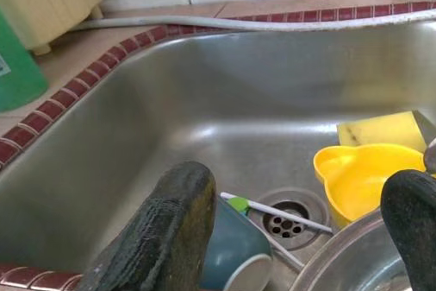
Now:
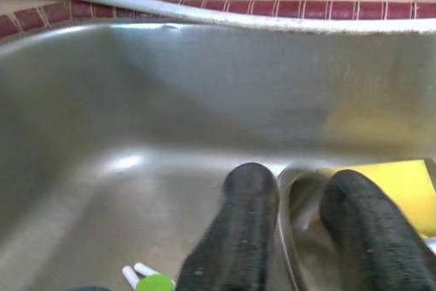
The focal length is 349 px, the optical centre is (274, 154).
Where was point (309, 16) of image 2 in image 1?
[324, 20]
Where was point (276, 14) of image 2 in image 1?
[302, 20]
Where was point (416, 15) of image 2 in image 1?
[393, 12]
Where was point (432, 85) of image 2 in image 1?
[410, 57]
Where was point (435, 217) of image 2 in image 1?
[420, 147]
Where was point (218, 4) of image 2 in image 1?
[263, 18]
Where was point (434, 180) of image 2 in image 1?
[420, 123]
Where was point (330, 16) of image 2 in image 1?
[338, 18]
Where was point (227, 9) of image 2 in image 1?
[270, 20]
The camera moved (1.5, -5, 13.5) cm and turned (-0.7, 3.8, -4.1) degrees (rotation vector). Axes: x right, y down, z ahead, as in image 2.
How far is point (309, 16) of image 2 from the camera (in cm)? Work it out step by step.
Same point in image 1: (324, 20)
Lens distortion: small
With the camera's turn undone = (324, 20) rotated by (0.7, -3.8, 4.1) degrees = (310, 19)
Shift in y = 19 - 16 = 3 px, too small to triangulate
Depth by eye ≈ 24.7 cm
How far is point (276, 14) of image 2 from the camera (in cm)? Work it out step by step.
Same point in image 1: (302, 20)
Lens distortion: small
With the camera's turn undone = (302, 20) rotated by (0.7, -3.8, 4.1) degrees = (289, 17)
Shift in x = 289 - 276 = 13 px
Pixels from centre = 289 - 274 = 15 px
Depth = (focal length × move right - pixels from centre × move ahead) / shift = (349 × 1.5 - 15 × 13.5) / 13 = (523.5 - 202.5) / 13 = 321 / 13 = 24.7 cm
